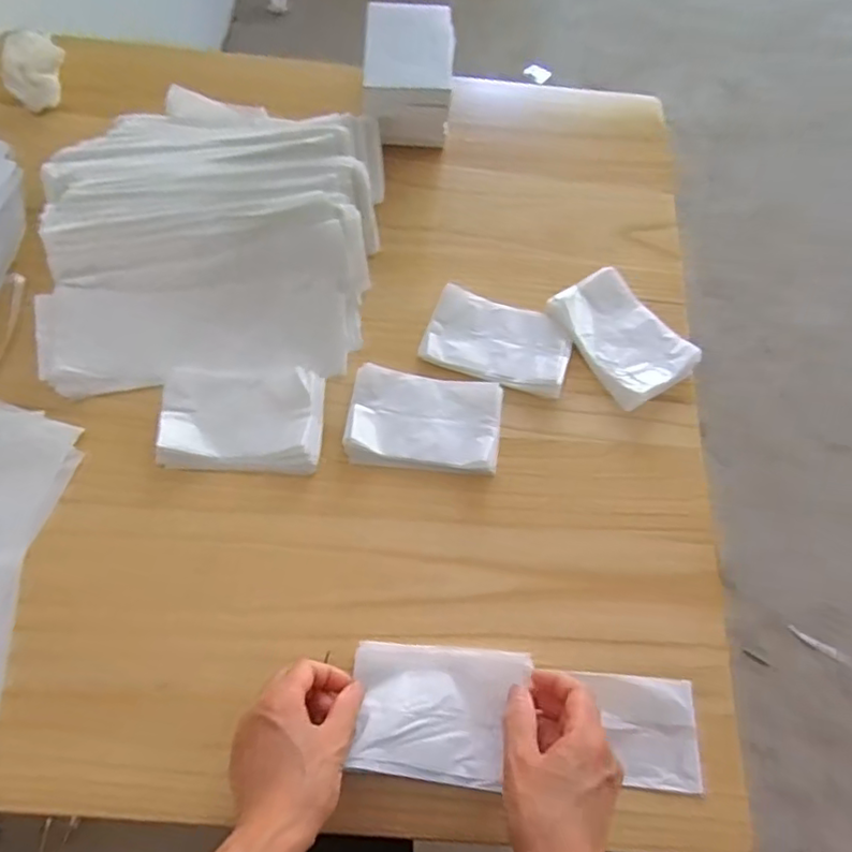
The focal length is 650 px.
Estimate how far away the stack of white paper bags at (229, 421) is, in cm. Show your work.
Opposite edges: (159, 417), (323, 423)
True span ~ 14.1 cm
Apparent span = sqrt((323 - 159)**2 + (423 - 417)**2) = 164 px
Distance from the camera = focal length * true span / apparent span = 650 * 14.1 / 164 = 55.9 cm
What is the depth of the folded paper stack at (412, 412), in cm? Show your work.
Opposite edges: (348, 411), (499, 435)
True span ~ 13.3 cm
Apparent span = sqrt((499 - 348)**2 + (435 - 411)**2) = 153 px
Distance from the camera = focal length * true span / apparent span = 650 * 13.3 / 153 = 56.5 cm
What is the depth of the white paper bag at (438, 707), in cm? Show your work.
Opposite edges: (355, 653), (530, 674)
True span ~ 12.4 cm
Apparent span = sqrt((530 - 355)**2 + (674 - 653)**2) = 176 px
Distance from the camera = focal length * true span / apparent span = 650 * 12.4 / 176 = 45.8 cm
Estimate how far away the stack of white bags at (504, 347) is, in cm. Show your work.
Opposite edges: (429, 320), (568, 364)
True span ~ 13.4 cm
Apparent span = sqrt((568 - 429)**2 + (364 - 320)**2) = 146 px
Distance from the camera = focal length * true span / apparent span = 650 * 13.4 / 146 = 59.7 cm
